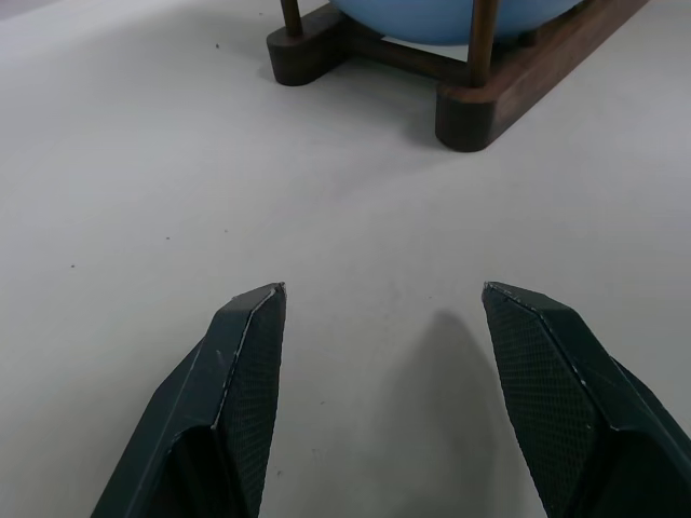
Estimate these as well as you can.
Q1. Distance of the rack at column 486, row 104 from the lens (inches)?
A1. It's 5.9 in away.

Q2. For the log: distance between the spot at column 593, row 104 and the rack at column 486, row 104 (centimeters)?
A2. My estimate is 5.7 cm.

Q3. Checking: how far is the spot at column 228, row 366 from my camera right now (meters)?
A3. 0.067 m, roughly.

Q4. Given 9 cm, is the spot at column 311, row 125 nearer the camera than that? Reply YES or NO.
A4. NO.

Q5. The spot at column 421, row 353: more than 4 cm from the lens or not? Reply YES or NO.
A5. YES.

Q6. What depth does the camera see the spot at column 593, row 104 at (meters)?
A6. 0.171 m, roughly.

